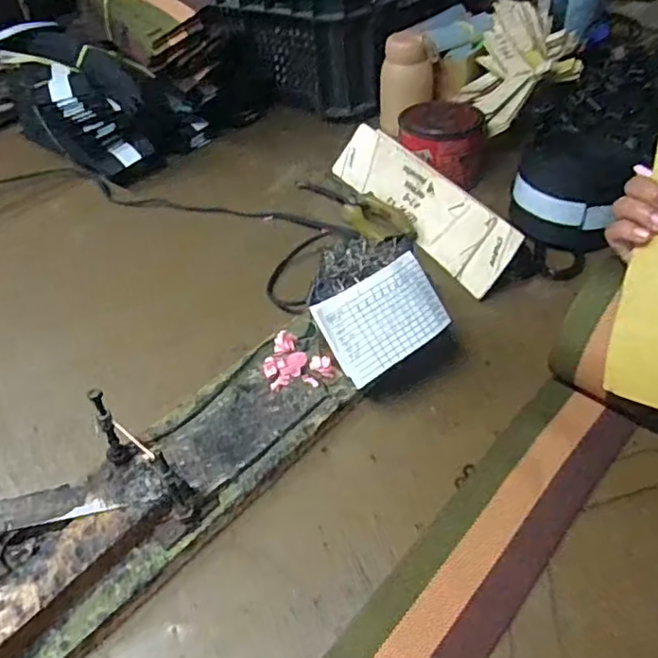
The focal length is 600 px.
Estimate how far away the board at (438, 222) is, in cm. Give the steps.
Opposite edges: (348, 142), (504, 270)
Real size ≈ 23.8 cm
Apparent size = √((504 − 348)² + (270 − 142)²) = 202 px
Depth = focal length × real size ÷ apparent size = 600 × 23.8 ÷ 202 = 70.7 cm
